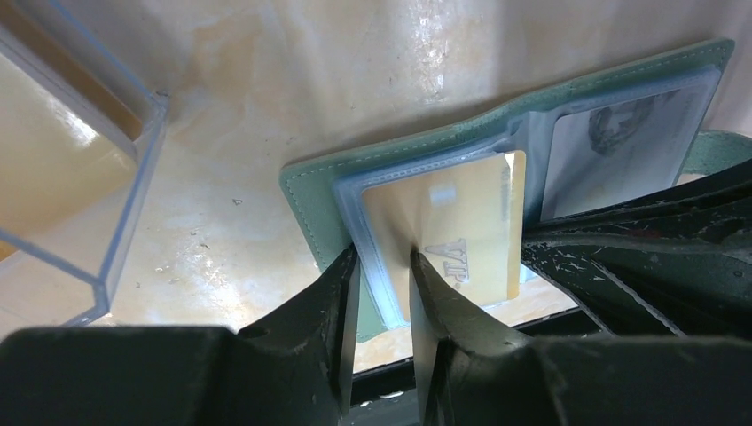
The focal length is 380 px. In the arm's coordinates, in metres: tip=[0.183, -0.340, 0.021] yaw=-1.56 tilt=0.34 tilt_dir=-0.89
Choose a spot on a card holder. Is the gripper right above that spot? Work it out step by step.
Card holder: at (528, 114)
Going straight down, the gripper lands at: (381, 261)
Offset right in the image ~ 0.051 m
Offset up in the image ~ 0.055 m
Image right, in the arm's axes = (cos(yaw), sin(yaw)) = (cos(-1.56), sin(-1.56)) = (0.011, -1.000)
Image up, in the arm's axes = (-sin(yaw), cos(yaw)) = (1.000, 0.011)
Move = offset right * image right + offset up * image up = 0.051 * (0.011, -1.000) + 0.055 * (1.000, 0.011) = (0.056, -0.050) m
Goal = tip + move = (0.183, -0.340) + (0.056, -0.050) = (0.239, -0.390) m
Distance to move = sqrt(0.056**2 + (-0.050)**2) = 0.075 m
Lined up (within 0.02 m)? 0.075 >= 0.02, so no
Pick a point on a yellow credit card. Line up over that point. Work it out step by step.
Yellow credit card: at (447, 210)
Going straight down, the gripper lands at: (381, 261)
Offset right in the image ~ 0.022 m
Offset up in the image ~ 0.024 m
Image right, in the arm's axes = (cos(yaw), sin(yaw)) = (cos(-1.56), sin(-1.56)) = (0.011, -1.000)
Image up, in the arm's axes = (-sin(yaw), cos(yaw)) = (1.000, 0.011)
Move = offset right * image right + offset up * image up = 0.022 * (0.011, -1.000) + 0.024 * (1.000, 0.011) = (0.024, -0.022) m
Goal = tip + move = (0.183, -0.340) + (0.024, -0.022) = (0.207, -0.362) m
Distance to move = sqrt(0.024**2 + (-0.022)**2) = 0.033 m
Lined up before the move (within 0.02 m)? 0.033 >= 0.02, so no
